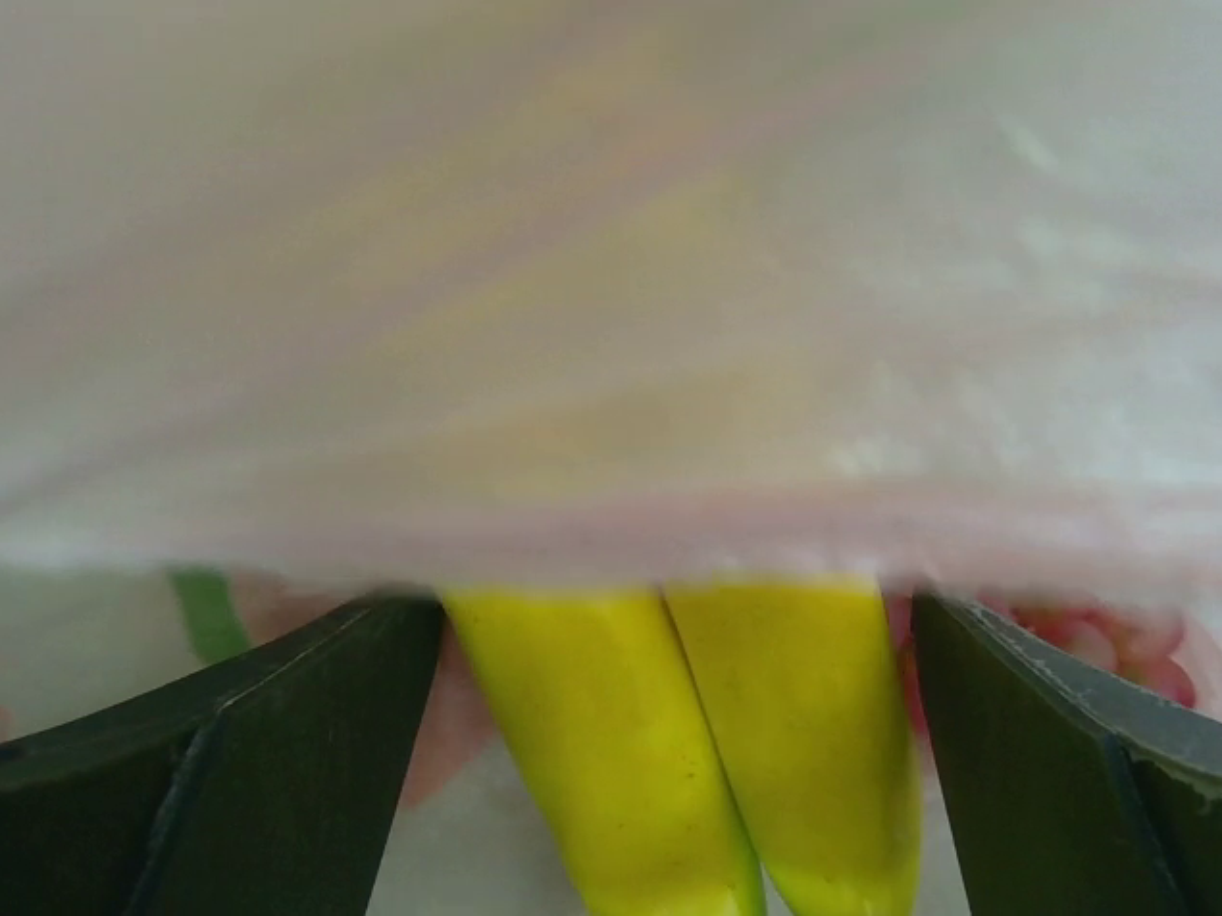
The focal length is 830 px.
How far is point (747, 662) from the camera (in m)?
0.127
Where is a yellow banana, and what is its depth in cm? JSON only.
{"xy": [576, 655], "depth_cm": 12.3}
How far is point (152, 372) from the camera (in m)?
0.128
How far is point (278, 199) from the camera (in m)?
0.134
